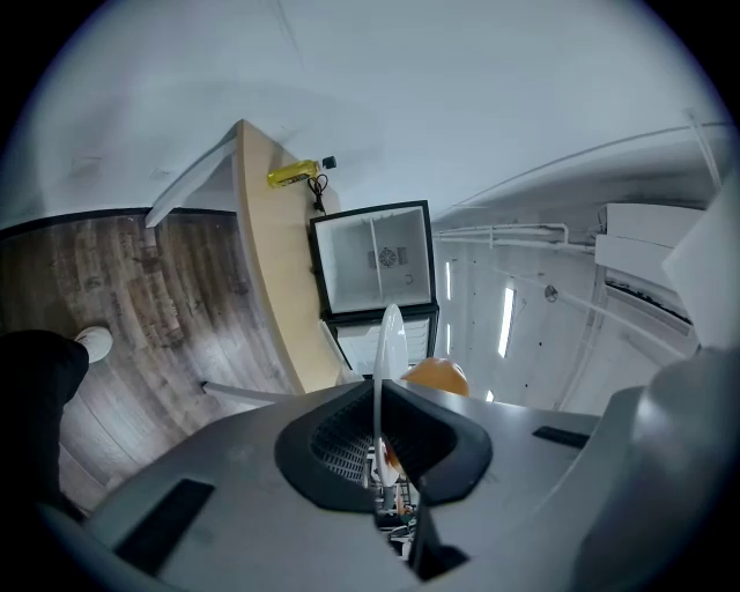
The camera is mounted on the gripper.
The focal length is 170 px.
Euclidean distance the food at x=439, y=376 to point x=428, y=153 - 95.8 cm
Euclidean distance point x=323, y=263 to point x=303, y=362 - 37.6 cm
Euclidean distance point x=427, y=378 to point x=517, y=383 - 426.5 cm
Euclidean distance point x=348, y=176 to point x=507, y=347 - 301.5 cm
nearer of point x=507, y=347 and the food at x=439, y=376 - The food at x=439, y=376
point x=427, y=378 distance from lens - 11.4 cm
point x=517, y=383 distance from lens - 270.5 cm
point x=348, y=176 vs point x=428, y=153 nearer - Point x=428, y=153
